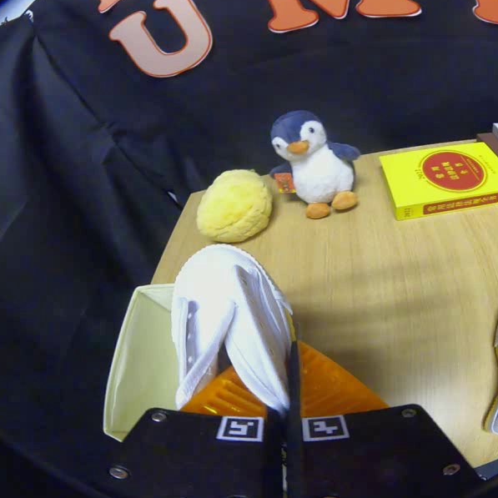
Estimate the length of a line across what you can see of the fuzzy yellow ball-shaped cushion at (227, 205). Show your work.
Real size ≈ 15.2 cm
Edges: (197, 204), (272, 208)
Apparent size = √((272 - 197)² + (208 - 204)²) = 75 px
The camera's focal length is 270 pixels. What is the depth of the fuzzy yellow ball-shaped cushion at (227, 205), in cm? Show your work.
Depth = focal length · real size / apparent size = 270 · 15.2 / 75 = 54.7 cm
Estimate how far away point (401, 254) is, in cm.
42.4
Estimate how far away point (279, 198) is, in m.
0.633
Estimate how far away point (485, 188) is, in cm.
39.7
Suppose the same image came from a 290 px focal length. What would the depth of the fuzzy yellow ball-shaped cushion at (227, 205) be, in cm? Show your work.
Depth = focal length · real size / apparent size = 290 · 15.2 / 75 = 58.8 cm
